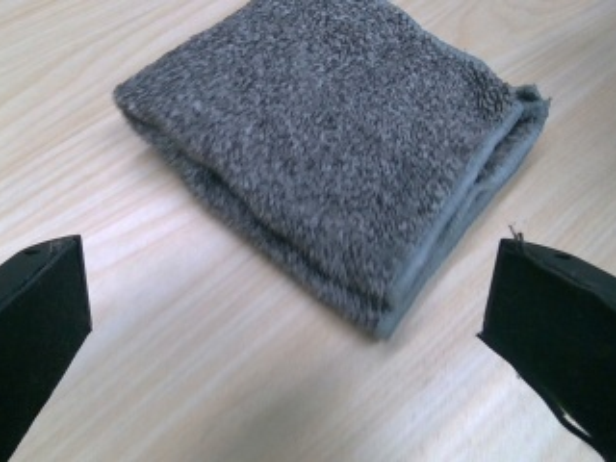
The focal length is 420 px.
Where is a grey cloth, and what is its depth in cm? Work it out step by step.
Location: (343, 133)
Edge pixels: (210, 29), (468, 225)
Size in the image = √((468 - 210)² + (225 - 29)²) = 324 px
Real size ≈ 14.3 cm
Distance = focal length · real size / size in the image = 420 · 14.3 / 324 = 18.5 cm
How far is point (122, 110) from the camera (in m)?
0.182
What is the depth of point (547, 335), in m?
0.072
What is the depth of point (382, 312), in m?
0.152
